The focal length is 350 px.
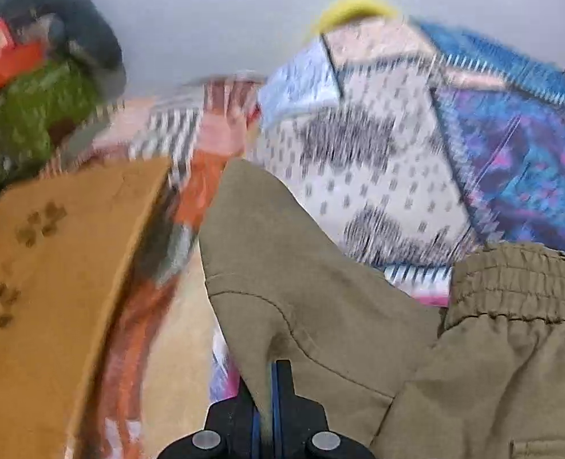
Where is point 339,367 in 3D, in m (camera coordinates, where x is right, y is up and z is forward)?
(0.022, -0.052, 0.126)

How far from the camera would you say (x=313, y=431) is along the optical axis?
0.250ft

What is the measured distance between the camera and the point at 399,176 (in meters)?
0.287

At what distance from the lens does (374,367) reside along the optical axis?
0.129 metres

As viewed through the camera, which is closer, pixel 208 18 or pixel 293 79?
pixel 293 79

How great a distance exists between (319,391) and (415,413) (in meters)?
0.040

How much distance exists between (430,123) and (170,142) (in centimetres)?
39.3

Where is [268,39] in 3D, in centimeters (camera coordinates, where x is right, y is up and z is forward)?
(-3.8, 64.8, 107.1)

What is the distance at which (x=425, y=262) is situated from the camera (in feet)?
0.814

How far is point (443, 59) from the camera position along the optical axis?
0.350 m

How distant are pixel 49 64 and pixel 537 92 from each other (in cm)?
124.7

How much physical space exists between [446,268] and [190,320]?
7.55 inches

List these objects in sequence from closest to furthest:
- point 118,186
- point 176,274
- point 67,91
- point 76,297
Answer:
point 76,297 < point 176,274 < point 118,186 < point 67,91

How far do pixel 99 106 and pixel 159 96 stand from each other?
2.349 ft

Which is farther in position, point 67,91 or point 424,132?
point 67,91

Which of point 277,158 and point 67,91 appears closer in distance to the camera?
point 277,158

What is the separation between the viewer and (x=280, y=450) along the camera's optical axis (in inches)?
2.76

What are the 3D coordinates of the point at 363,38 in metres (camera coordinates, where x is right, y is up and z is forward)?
(0.106, 0.253, 0.405)

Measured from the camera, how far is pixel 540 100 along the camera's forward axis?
331 millimetres

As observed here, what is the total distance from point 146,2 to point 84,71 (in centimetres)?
33.6

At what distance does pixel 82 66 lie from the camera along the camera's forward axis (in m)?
1.028

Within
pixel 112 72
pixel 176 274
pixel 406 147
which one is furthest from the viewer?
pixel 112 72

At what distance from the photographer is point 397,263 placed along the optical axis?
0.800 feet
